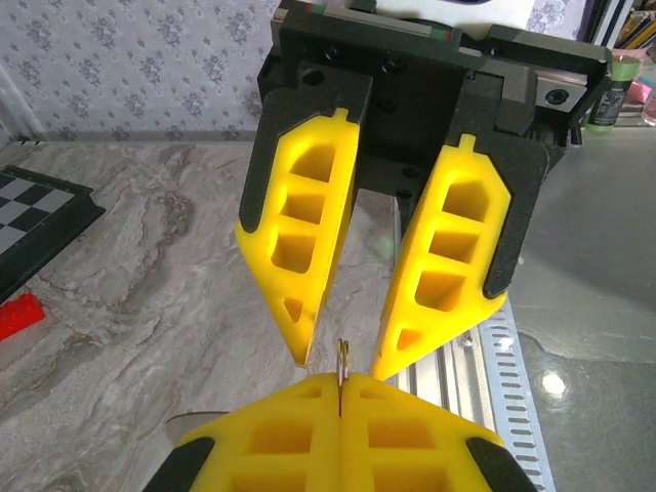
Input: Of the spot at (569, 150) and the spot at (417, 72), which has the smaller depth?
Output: The spot at (417, 72), I think.
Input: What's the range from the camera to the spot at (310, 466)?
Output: Its depth is about 2.3 inches.
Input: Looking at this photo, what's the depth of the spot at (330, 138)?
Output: Looks like 4.1 inches.
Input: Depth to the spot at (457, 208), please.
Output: The depth is 4.4 inches.
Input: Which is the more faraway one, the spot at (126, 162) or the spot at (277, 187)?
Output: The spot at (126, 162) is further away.
